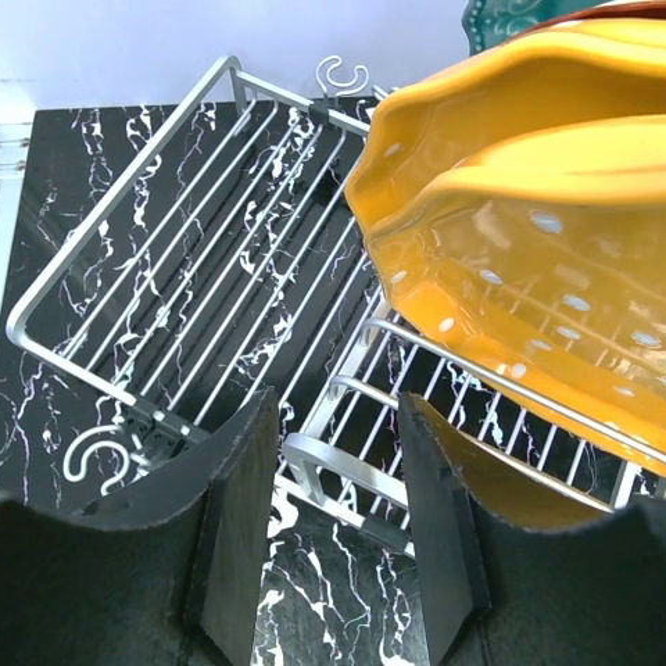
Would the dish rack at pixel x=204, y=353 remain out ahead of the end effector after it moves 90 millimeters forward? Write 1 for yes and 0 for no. 1
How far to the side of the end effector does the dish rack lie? left: 122 millimeters
